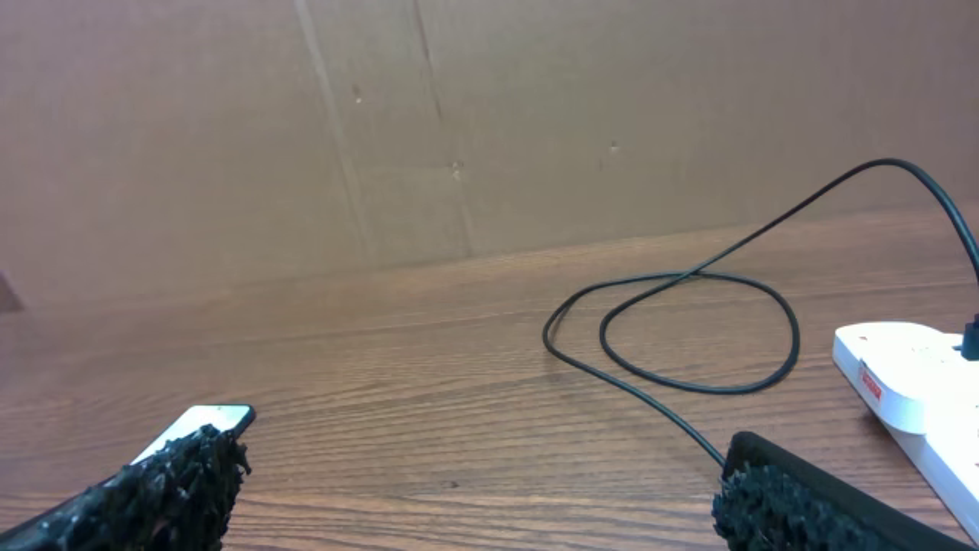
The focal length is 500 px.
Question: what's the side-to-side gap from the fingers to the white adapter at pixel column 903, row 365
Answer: It comes to 22.8cm to the right.

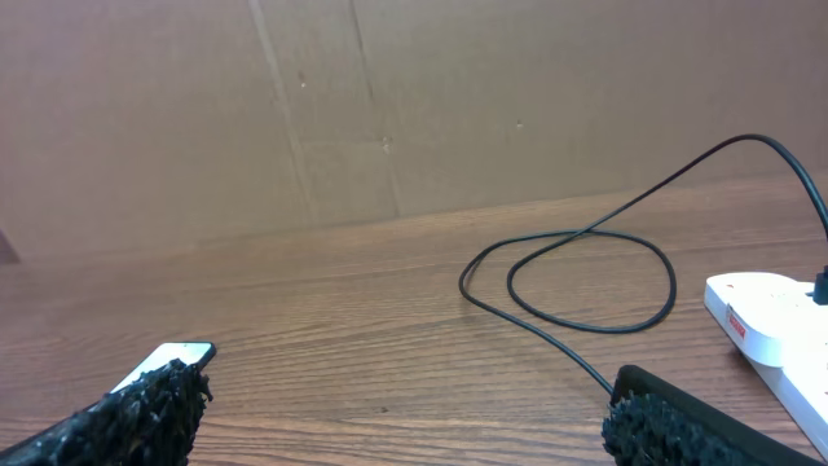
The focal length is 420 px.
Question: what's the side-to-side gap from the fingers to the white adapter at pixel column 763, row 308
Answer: It comes to 22.8cm to the right.

